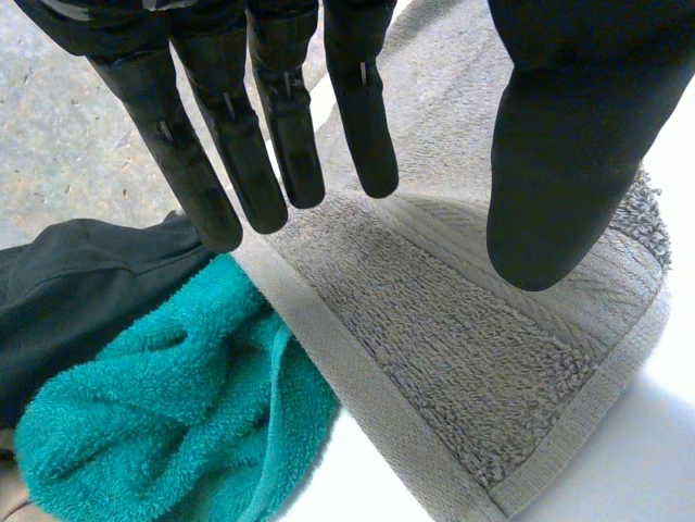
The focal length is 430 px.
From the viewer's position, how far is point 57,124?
0.529 meters

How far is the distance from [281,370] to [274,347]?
0.011 meters

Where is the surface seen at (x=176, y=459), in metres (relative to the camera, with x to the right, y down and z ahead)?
(-0.073, 0.082, 0.179)

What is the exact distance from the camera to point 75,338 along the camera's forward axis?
7.90 inches

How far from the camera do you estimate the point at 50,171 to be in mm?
536

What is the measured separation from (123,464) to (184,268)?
0.356ft

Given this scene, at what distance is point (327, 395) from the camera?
18.0 cm

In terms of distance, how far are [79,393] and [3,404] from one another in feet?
0.132

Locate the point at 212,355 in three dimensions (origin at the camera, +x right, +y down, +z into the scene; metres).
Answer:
(-0.057, 0.038, 0.178)

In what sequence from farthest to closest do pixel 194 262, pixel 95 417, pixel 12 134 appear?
pixel 12 134
pixel 194 262
pixel 95 417

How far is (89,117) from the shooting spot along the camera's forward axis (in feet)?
1.786

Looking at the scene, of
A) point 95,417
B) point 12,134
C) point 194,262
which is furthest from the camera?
point 12,134

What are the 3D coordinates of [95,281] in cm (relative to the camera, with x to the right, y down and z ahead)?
(-12.6, 0.8, 21.0)

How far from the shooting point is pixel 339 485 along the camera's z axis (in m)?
0.164

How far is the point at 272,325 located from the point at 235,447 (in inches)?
2.21

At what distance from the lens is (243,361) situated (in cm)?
19.7

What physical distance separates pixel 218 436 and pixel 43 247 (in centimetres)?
13.4

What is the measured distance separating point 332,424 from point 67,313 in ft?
0.449

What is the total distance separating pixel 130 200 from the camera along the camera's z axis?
0.587 m

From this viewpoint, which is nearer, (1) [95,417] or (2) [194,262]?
(1) [95,417]

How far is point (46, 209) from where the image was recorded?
1.777 ft

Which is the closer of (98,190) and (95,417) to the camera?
(95,417)

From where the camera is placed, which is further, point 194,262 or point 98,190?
point 98,190
